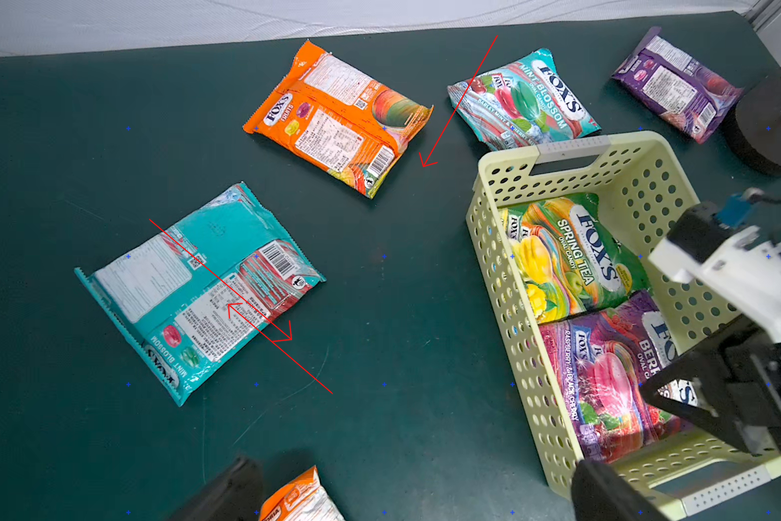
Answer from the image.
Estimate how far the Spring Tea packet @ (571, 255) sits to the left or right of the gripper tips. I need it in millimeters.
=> Something like 160 mm to the right.
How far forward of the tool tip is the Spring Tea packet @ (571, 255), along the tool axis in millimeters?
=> Looks like 263 mm.
